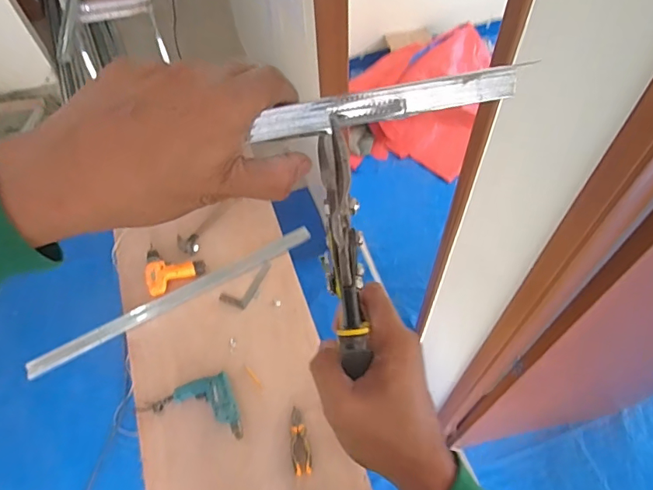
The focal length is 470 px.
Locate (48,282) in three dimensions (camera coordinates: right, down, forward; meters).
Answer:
(-1.302, 0.178, 2.313)

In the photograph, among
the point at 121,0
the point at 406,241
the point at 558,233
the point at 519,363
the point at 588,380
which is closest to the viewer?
the point at 558,233

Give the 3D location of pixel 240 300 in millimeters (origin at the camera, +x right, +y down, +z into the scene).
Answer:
(-294, 193, 1651)

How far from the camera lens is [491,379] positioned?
3.936ft

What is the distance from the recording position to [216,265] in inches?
69.31

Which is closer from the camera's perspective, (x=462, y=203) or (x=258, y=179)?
(x=258, y=179)

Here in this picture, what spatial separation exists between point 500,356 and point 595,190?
58.6 centimetres

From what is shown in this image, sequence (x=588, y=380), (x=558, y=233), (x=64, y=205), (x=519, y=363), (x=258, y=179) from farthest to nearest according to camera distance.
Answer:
(x=588, y=380) → (x=519, y=363) → (x=558, y=233) → (x=258, y=179) → (x=64, y=205)

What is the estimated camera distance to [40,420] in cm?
224.4

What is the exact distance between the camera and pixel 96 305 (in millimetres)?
2516

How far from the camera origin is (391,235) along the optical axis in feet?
8.651

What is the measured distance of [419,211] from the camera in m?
2.799

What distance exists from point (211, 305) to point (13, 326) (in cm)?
120.1

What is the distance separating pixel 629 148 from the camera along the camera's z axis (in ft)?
1.659

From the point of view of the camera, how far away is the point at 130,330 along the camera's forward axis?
1.600 metres

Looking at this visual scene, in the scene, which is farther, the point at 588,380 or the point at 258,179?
the point at 588,380

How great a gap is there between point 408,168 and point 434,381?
64.85 inches

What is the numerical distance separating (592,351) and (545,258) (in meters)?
1.283

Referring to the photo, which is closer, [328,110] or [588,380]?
[328,110]

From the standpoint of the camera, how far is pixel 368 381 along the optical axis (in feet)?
1.073

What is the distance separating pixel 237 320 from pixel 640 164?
1.331 meters

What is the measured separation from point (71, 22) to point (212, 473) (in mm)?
1819

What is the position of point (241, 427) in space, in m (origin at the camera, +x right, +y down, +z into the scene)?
(-0.254, 0.550, 1.438)
